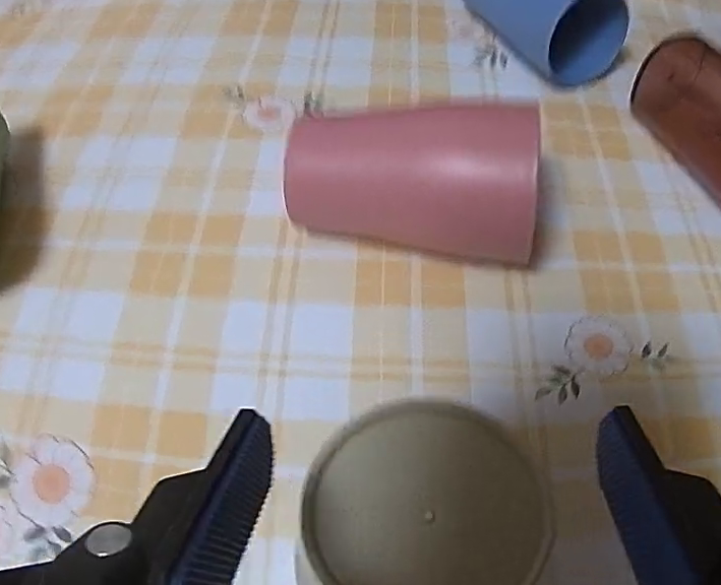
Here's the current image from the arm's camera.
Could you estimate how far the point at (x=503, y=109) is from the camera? 242 mm
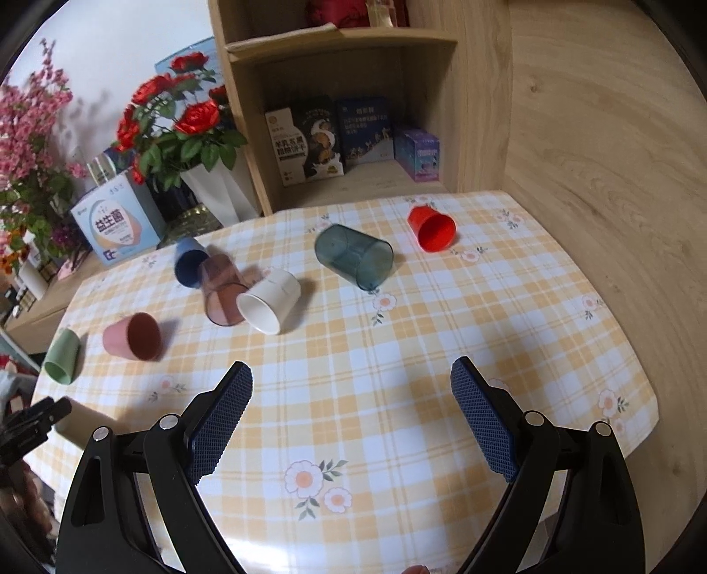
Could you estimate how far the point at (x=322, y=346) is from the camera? 317 mm
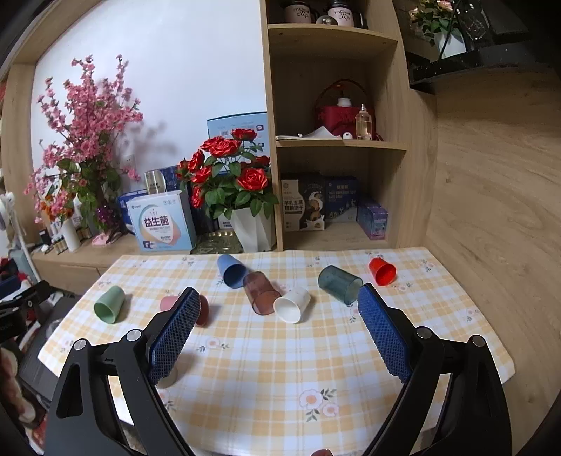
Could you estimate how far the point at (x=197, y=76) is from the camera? 768 mm
